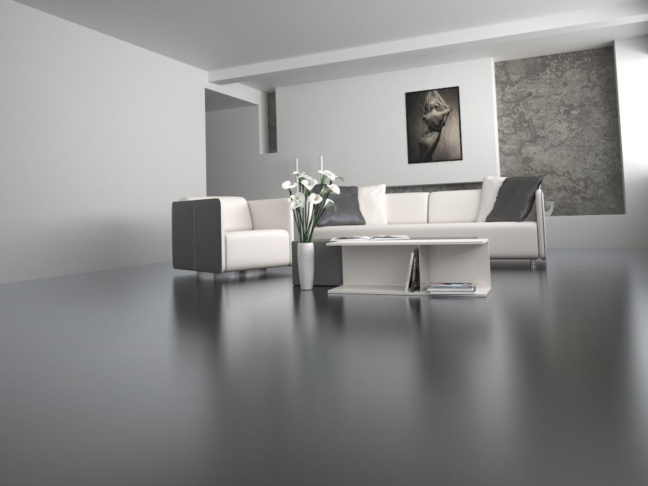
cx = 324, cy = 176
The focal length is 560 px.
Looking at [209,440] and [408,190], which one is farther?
[408,190]

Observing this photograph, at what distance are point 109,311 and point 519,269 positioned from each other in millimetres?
3126

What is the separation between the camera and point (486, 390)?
5.02ft

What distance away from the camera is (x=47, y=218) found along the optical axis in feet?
17.0

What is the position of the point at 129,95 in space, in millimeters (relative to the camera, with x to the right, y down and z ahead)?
(-2178, -899, 6238)

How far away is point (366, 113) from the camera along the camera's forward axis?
804cm

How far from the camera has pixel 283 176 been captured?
28.1ft

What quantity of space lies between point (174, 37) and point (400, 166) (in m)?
3.47

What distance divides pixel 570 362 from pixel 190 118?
241 inches

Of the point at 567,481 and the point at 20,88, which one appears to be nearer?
the point at 567,481

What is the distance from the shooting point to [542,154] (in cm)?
729

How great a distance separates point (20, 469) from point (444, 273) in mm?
2776

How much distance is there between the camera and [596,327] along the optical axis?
7.47 feet

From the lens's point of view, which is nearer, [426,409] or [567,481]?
[567,481]

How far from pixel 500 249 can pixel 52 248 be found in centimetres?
411

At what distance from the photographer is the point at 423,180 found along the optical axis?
765 centimetres

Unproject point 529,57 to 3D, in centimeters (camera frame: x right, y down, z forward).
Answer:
(274, -158, 741)

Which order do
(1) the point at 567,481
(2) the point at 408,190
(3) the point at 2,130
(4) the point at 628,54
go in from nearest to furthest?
(1) the point at 567,481
(3) the point at 2,130
(4) the point at 628,54
(2) the point at 408,190

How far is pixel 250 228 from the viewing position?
5.35 metres

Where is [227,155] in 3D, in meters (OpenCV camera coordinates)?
(-1.56, -0.34, 9.00)

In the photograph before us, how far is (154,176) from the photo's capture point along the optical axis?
6.54m

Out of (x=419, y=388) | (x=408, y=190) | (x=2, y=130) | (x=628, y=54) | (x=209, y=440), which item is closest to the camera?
(x=209, y=440)

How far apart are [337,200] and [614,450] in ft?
15.4
